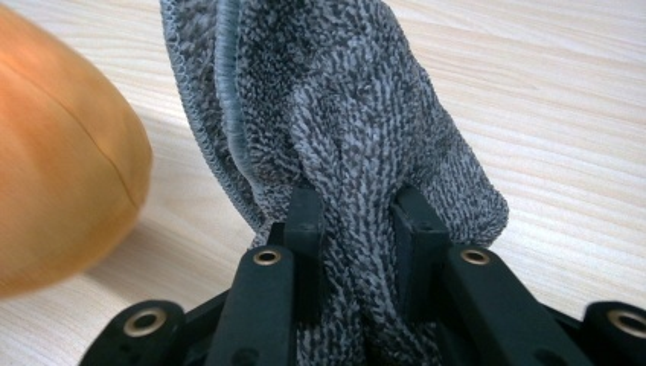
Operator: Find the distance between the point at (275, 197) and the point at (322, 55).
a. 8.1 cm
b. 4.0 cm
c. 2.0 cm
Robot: b.
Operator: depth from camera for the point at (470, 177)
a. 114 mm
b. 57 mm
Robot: a.
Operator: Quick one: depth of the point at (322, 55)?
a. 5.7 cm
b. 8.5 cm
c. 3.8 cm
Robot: b.
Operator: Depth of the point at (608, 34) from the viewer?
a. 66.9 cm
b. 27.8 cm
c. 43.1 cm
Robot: b.
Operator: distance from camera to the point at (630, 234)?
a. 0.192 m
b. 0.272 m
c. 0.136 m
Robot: a.
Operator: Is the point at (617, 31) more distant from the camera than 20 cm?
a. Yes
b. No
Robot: a.
